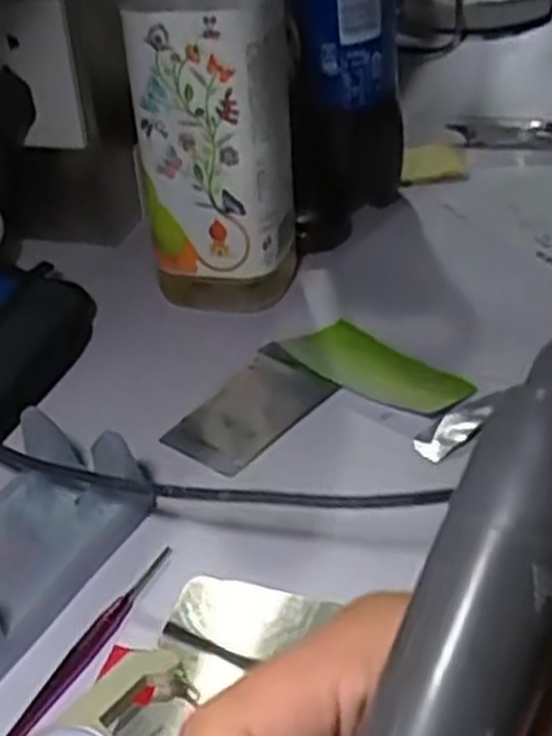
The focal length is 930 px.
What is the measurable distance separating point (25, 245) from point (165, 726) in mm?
410

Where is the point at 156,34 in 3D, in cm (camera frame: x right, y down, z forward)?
(-5.7, -15.9, 44.8)

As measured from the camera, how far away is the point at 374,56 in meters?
0.584

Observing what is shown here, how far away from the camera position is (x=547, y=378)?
0.183 m

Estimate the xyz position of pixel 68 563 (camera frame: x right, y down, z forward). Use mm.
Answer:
(-81, 76, 355)

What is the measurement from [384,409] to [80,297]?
195 mm

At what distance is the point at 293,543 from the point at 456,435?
0.095 m

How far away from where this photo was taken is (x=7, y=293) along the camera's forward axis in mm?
506

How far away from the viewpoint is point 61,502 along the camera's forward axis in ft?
1.256

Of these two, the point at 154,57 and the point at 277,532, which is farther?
the point at 154,57

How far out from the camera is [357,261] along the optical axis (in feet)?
1.906

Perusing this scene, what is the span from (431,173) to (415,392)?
290 mm

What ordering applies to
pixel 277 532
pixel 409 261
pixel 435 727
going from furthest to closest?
pixel 409 261
pixel 277 532
pixel 435 727

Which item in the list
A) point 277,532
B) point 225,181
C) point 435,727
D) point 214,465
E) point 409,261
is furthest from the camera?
point 409,261

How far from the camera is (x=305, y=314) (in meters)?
0.519

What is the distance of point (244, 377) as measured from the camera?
47.0cm

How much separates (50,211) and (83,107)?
75 millimetres

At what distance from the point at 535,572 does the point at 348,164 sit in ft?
1.562

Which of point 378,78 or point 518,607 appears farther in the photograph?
point 378,78

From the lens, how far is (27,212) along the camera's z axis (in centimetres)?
59.9

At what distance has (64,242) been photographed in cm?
62.4

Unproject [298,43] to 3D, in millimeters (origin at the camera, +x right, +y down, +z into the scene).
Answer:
(13, -193, 566)

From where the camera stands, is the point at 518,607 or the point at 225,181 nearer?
the point at 518,607
